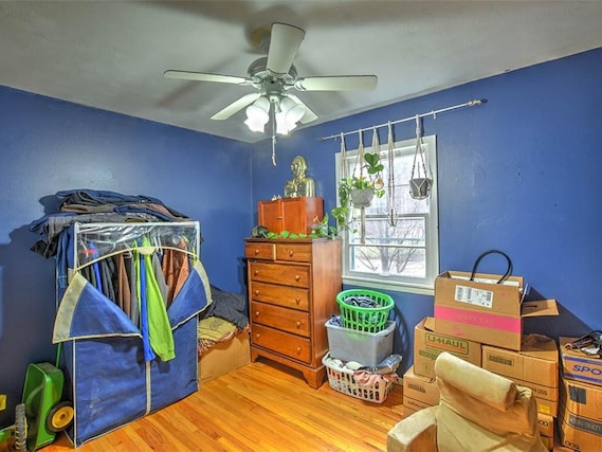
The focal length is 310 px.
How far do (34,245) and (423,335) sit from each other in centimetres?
276

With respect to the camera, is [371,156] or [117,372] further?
[371,156]

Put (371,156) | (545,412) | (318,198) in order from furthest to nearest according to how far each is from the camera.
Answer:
(318,198), (371,156), (545,412)

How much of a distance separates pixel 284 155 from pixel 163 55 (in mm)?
1809

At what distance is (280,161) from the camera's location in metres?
3.51

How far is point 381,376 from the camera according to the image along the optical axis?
234 centimetres

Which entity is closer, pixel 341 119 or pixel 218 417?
pixel 218 417

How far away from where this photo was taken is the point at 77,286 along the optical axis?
1858mm

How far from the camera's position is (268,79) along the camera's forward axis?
1.71 metres

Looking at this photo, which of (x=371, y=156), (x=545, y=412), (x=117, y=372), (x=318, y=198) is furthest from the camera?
(x=318, y=198)

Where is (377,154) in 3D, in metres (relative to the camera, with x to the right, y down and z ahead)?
(0.64, -0.61, 2.66)

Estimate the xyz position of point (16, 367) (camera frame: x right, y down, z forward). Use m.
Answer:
(-2.03, 1.01, 2.10)

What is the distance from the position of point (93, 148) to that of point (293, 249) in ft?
6.23

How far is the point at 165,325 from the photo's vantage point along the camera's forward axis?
221cm

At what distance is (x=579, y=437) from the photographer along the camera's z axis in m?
1.60

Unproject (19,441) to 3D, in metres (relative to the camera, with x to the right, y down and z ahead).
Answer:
(-1.68, 1.29, 1.75)

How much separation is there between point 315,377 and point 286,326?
1.57 ft

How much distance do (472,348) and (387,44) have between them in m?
1.87

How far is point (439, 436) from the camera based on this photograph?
1.55 meters

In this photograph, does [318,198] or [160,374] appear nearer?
[160,374]

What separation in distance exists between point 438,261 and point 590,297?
34.2 inches

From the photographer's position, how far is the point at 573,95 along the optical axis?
6.49ft

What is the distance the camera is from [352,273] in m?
2.94
